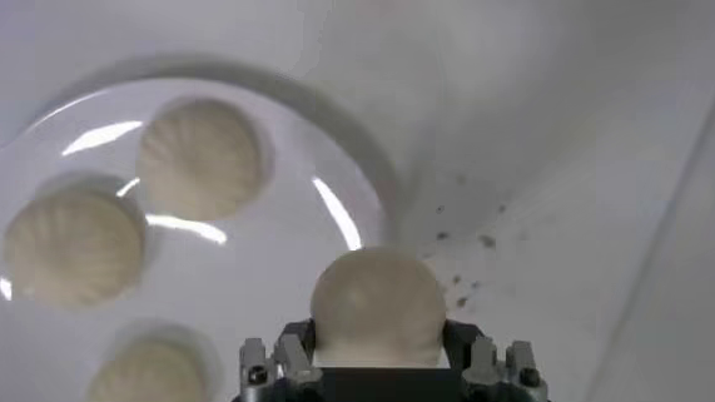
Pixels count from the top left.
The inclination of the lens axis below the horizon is 80°.
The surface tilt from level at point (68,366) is 1°.
